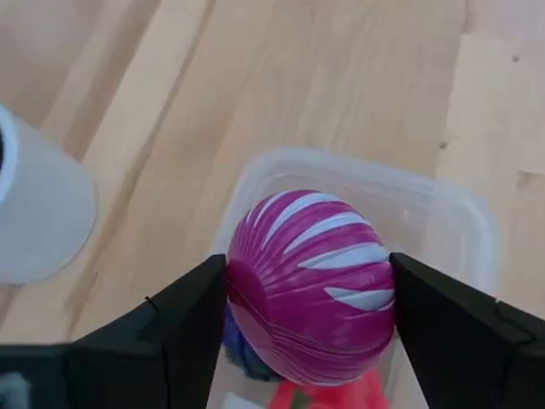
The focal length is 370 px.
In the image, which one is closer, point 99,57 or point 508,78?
point 508,78

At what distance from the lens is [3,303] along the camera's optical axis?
9.17 inches

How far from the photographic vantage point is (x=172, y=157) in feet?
0.838

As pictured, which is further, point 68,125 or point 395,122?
point 68,125

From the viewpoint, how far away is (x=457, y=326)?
0.072 m

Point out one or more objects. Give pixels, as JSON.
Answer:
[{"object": "tupperware", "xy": [452, 222]}]

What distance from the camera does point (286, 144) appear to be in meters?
0.249

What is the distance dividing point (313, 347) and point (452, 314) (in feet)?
0.107

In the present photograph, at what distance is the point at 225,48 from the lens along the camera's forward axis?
0.930 feet

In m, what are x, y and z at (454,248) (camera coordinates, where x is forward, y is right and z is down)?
(0.214, 0.106, 0.026)

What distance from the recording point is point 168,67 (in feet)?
0.929

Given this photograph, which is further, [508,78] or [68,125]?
[68,125]

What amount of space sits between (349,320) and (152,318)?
4.5cm

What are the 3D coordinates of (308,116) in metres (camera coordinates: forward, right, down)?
(0.254, 0.025, -0.061)

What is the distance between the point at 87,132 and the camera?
0.889 ft

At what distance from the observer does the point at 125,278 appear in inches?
9.03

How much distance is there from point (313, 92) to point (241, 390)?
196 mm

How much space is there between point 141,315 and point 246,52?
0.825 feet
